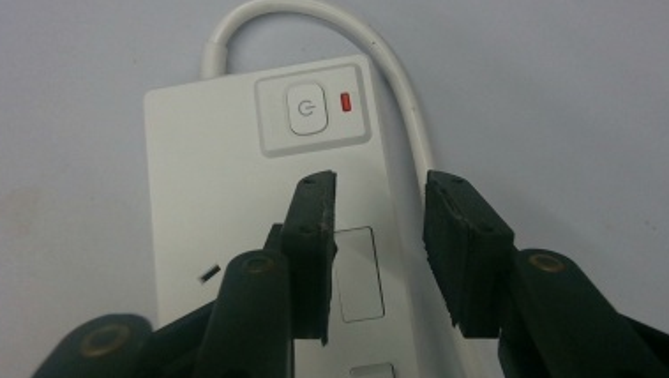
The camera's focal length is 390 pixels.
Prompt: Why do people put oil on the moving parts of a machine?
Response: Oil reduces friction, so the parts move smoothly and wear out more slowly.

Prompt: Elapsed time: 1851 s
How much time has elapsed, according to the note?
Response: 1851 s

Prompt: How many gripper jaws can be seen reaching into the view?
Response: Two

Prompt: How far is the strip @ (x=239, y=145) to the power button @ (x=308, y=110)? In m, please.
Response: 0.027 meters

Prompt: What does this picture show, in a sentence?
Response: It shows the dark jaws of a gripper held over a white power strip and its cord on a light surface.

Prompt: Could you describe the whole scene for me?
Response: A white power strip with a thick white cord lies on a pale, plain surface. Its top end has a button with a power symbol beside a small red light, and the cord curves around its right side. Two dark gripper jaws reach in from the bottom of the view, partly covering the strip.

